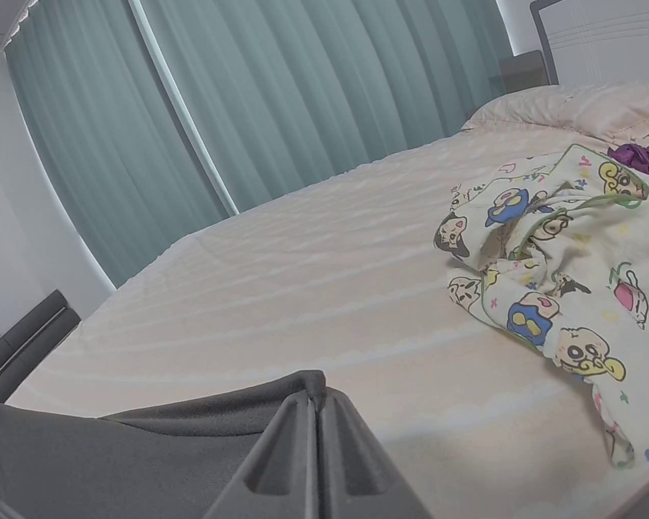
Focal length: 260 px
Q1. Compute the depth of the spot at column 369, row 322 in camera coordinates. [centimetres]
A1. 27.1 cm

Q2. The spot at column 285, row 277 and the spot at column 257, row 56: which one is nearer to the camera?
A2. the spot at column 285, row 277

Q3. Using depth, how far is the spot at column 369, row 322 from the spot at column 228, row 72 (centimetres)?
A3. 153.5 cm

Q4. Along the viewing direction, how far away is the spot at column 228, row 72 (centimetres)?
A4. 119.5 cm

Q5. how far away is the spot at column 468, row 58 from the camera in this shot
[centimetres]
A5. 108.8 cm

Q6. The spot at column 211, row 28 is less than 80 cm from camera, true?
A6. no

Q7. depth of the spot at column 181, row 57
[centimetres]
A7. 114.1 cm

